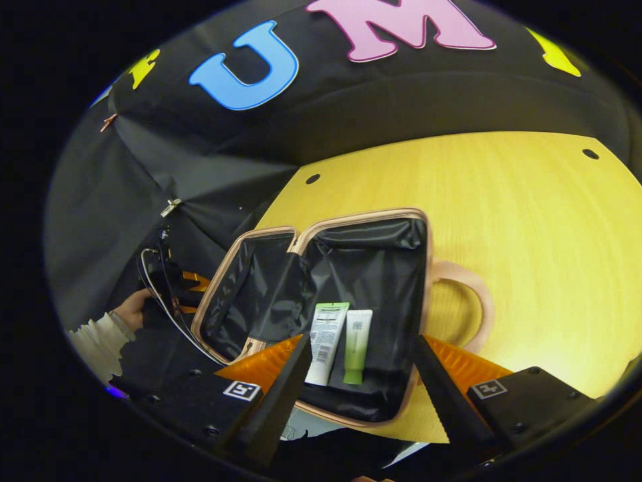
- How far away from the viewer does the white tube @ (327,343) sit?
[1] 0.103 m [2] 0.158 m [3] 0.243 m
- [3]
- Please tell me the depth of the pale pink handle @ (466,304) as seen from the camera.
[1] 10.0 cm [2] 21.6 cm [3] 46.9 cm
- [2]
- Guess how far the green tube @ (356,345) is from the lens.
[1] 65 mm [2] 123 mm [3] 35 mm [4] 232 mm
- [4]
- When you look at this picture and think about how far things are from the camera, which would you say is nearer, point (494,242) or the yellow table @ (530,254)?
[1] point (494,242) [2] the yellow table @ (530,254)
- [2]
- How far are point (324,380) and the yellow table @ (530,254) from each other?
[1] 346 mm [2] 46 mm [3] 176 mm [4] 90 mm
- [1]
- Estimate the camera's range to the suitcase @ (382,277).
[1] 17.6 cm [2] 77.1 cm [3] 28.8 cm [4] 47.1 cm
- [3]
